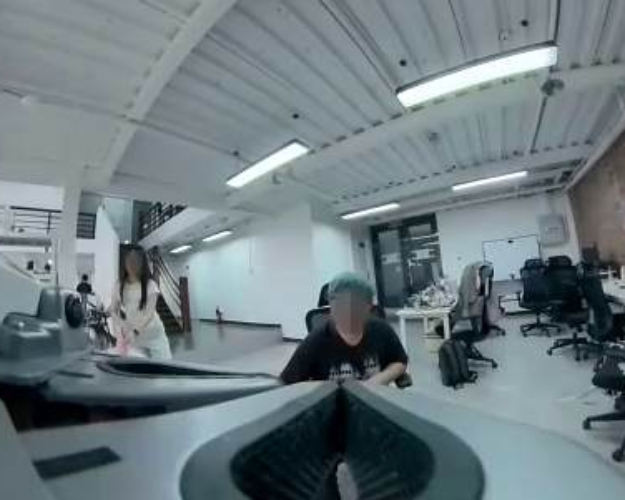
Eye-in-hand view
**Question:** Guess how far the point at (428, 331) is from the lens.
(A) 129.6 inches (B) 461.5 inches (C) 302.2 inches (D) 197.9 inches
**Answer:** (A) 129.6 inches

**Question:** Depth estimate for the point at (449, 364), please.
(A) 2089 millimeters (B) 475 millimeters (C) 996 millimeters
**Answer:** (A) 2089 millimeters

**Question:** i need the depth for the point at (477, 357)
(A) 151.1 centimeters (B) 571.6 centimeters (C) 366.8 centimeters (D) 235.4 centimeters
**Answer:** (D) 235.4 centimeters

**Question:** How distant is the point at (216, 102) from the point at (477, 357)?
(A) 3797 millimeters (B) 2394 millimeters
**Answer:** (A) 3797 millimeters

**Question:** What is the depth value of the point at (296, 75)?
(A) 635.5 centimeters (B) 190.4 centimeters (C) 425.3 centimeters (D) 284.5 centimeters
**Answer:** (B) 190.4 centimeters

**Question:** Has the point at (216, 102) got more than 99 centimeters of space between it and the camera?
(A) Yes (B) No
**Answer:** (A) Yes

